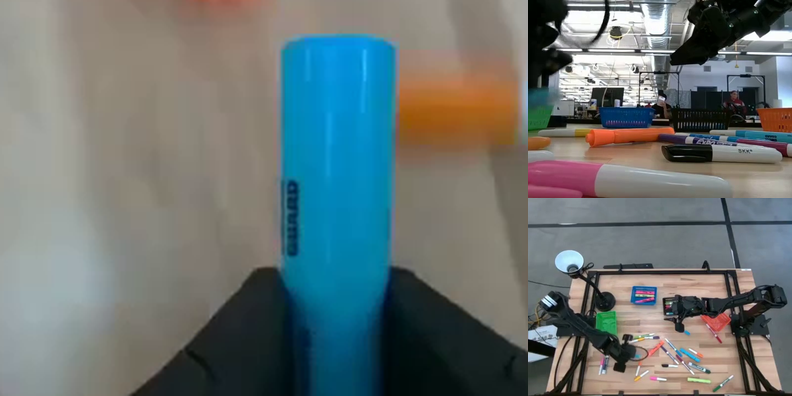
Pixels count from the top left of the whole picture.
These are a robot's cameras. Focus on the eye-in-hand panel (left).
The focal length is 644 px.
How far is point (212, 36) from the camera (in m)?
0.150
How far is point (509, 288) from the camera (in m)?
0.141
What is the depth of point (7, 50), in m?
0.150
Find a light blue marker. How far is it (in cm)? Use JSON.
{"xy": [337, 205], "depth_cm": 9.2}
